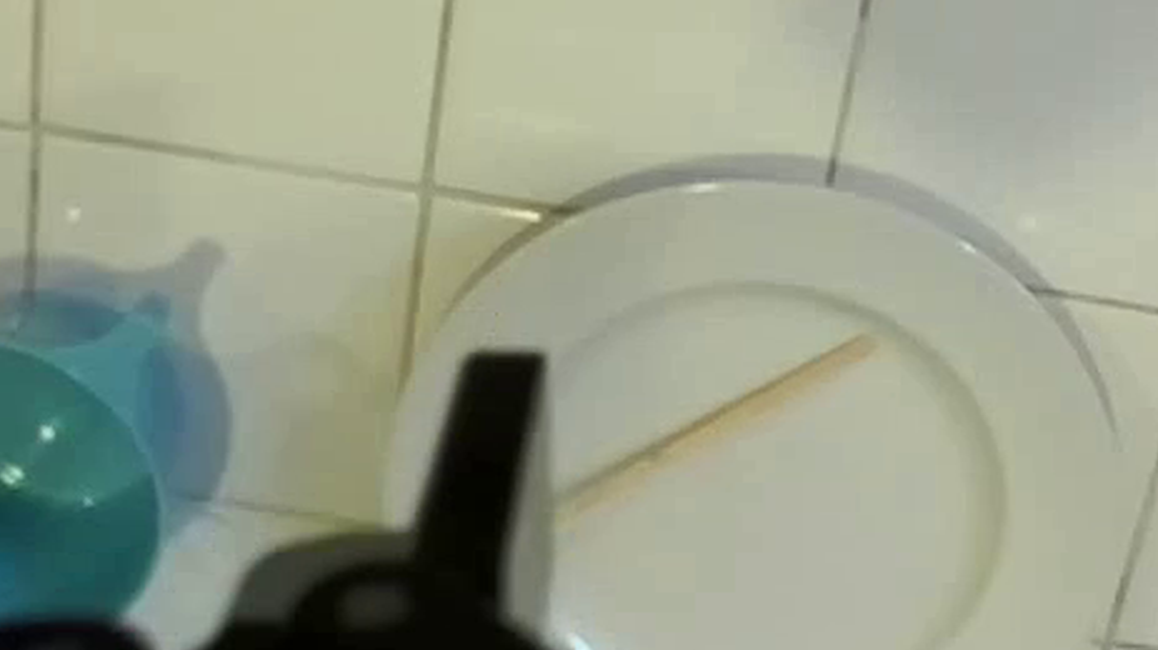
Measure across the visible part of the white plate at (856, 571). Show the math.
Actual size ≈ 20.6 cm
Edges: (454, 315), (1104, 601)
Size in pixels = √((1104 - 454)² + (601 - 315)²) = 710 px
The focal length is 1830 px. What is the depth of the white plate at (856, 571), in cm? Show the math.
Distance from the camera = focal length × actual size / size in pixels = 1830 × 20.6 / 710 = 53.1 cm
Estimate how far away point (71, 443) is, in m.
0.540
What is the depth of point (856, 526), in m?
0.538
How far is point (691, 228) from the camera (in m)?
0.505
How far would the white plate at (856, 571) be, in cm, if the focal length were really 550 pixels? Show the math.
Distance from the camera = focal length × actual size / size in pixels = 550 × 20.6 / 710 = 16.0 cm
